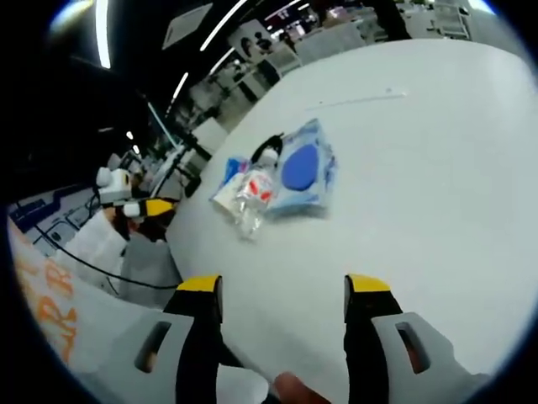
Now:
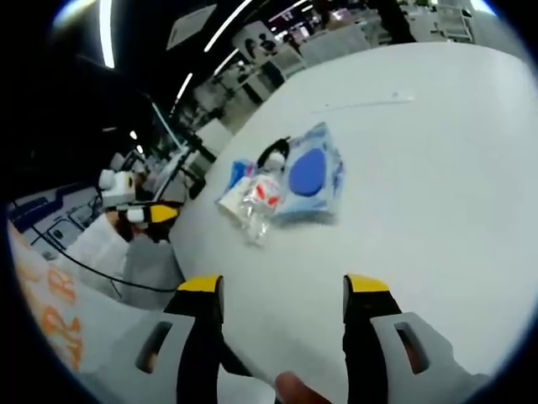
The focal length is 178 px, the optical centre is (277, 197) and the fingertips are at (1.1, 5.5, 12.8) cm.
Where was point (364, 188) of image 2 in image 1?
[356, 182]
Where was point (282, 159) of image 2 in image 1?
[275, 155]
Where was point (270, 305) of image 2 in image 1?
[264, 300]
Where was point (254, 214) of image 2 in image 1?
[246, 209]
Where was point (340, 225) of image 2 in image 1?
[333, 219]
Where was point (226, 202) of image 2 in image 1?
[220, 198]
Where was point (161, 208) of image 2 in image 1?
[157, 202]
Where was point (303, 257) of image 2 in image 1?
[296, 252]
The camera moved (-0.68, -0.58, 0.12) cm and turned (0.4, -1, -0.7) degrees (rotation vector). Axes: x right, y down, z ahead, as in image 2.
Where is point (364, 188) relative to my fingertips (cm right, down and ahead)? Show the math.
Same point in image 1: (356, 182)
Lens distortion: small
Corrected for the turn = (356, 182) rotated by (-0.4, 1, 0.7) degrees = (360, 184)
Parallax in x = 360 - 364 = -4 px, too small to triangulate
Depth ≈ 23.6 cm
Right of the camera ≈ 12.5 cm
Down from the camera ≈ -1.2 cm
Offset = (right, down, depth) - fingertips = (12.5, -1.2, 23.6) - (1.1, 5.5, 12.8) = (11.4, -6.7, 10.8) cm
Between the fingers? no
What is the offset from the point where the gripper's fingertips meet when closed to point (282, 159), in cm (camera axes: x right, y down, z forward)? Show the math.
Same point in image 1: (275, 155)
Lens distortion: small
Corrected for the turn = (275, 155) rotated by (-0.4, 1, 0.7) degrees = (279, 156)
Parallax in x = 279 - 282 = -3 px, too small to triangulate
Depth ≈ 35.5 cm
Right of the camera ≈ 0.8 cm
Down from the camera ≈ -7.7 cm
Offset = (right, down, depth) - fingertips = (0.8, -7.7, 35.5) - (1.1, 5.5, 12.8) = (-0.3, -13.2, 22.7) cm
Between the fingers? no
